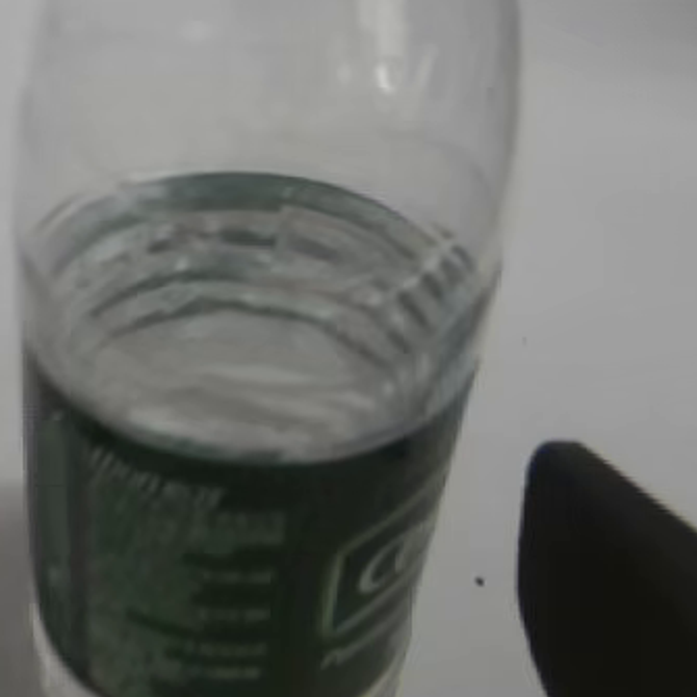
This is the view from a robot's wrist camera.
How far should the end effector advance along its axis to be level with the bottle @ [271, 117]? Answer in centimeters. Roughly 22.9 centimeters.
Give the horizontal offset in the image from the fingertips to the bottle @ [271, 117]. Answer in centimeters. Right by 1.8 centimeters.
